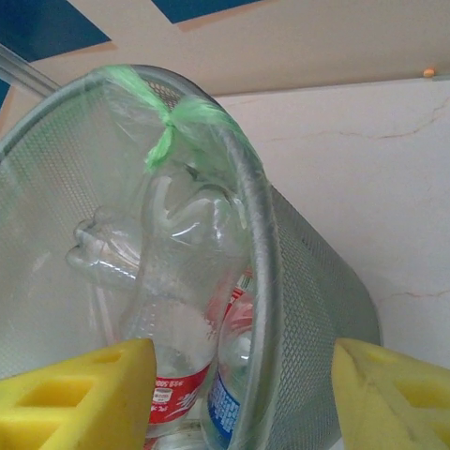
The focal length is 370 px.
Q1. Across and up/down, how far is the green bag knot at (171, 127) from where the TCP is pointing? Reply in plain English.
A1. Slide 3.4 cm to the left and 3.6 cm up.

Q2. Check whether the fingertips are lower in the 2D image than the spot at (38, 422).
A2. No.

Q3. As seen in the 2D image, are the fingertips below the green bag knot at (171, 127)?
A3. Yes.

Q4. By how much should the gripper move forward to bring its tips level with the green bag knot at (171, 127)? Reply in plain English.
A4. That'd be 10.5 cm.

